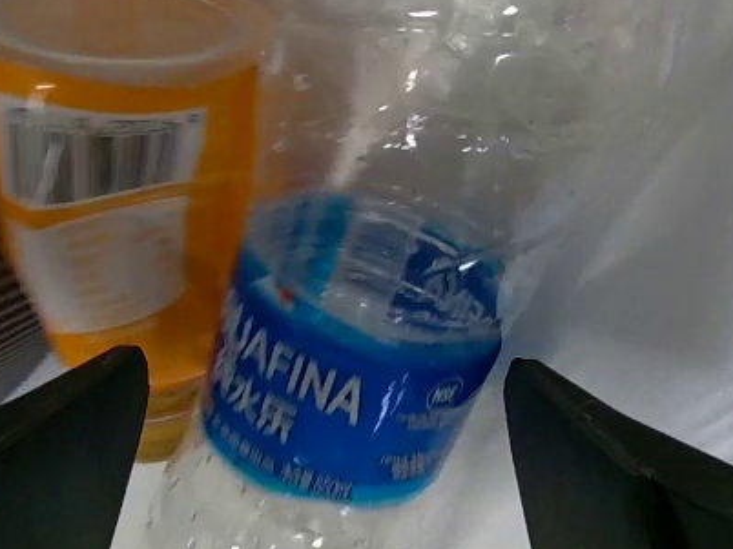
How far does the TCP still need to travel forward to reach the level of the short orange bottle at column 115, row 172 in mm? Tell me briefly.
15 millimeters in the pointing direction.
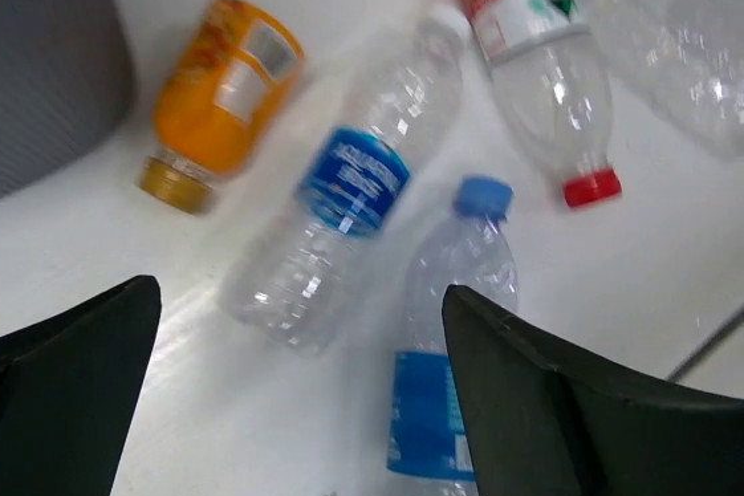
How far does the TCP still need to travel forward to reach the level of the orange bottle at column 220, row 96 in mm? Tell me briefly.
145 millimeters in the pointing direction.
